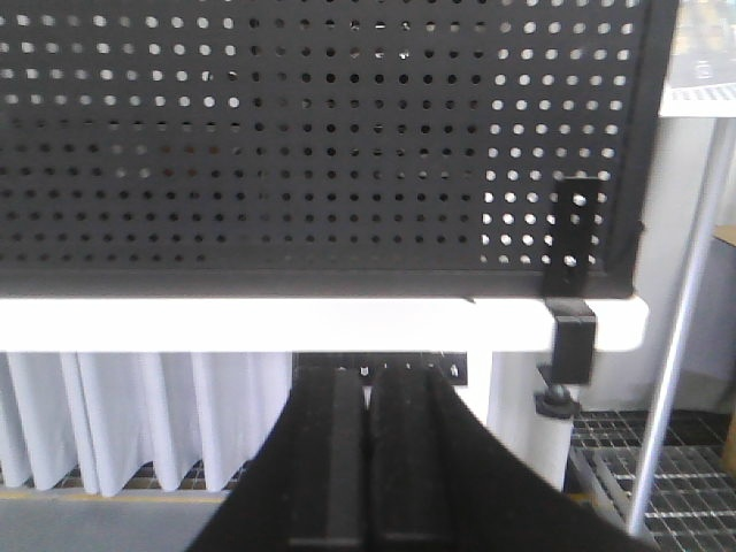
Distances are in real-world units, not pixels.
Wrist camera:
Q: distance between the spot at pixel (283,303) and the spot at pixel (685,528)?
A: 101.6 centimetres
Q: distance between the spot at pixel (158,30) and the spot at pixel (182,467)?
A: 122.4 centimetres
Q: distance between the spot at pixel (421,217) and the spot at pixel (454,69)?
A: 10.4 centimetres
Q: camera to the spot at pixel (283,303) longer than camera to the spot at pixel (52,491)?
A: no
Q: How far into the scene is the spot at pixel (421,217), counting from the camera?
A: 41.5 centimetres
